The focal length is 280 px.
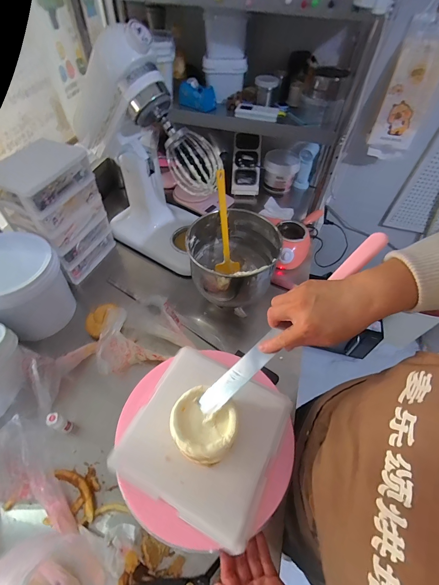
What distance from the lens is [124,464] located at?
0.421 m

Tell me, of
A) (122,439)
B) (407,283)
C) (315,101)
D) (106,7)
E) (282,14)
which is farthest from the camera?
(106,7)

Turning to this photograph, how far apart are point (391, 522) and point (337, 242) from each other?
3.159 feet

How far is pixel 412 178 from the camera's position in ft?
3.412

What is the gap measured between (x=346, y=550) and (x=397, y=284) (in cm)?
27.6

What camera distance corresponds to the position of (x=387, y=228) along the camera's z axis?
1.202 metres

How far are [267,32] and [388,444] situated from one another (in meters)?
0.935

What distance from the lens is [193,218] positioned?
0.939 m

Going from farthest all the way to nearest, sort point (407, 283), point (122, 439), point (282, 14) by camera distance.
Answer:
point (282, 14) > point (122, 439) > point (407, 283)

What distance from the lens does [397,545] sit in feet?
0.756

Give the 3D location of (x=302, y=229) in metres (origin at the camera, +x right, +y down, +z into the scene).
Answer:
(0.258, -0.196, 0.868)

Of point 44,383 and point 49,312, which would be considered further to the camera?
point 49,312

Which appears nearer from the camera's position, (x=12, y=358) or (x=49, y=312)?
(x=12, y=358)

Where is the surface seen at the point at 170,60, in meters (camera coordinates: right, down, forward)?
(-0.139, -0.656, 0.789)

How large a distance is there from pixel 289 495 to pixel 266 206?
0.847m

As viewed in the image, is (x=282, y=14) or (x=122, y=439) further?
(x=282, y=14)

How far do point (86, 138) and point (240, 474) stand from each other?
918 millimetres

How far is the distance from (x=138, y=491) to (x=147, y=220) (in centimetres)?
69.7

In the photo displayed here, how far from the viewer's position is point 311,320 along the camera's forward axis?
13.13 inches

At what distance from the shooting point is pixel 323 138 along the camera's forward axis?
777 millimetres

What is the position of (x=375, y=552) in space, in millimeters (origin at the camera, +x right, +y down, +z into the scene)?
(135, 225, 242)

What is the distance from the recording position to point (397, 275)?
12.81 inches

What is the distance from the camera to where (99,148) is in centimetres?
75.8
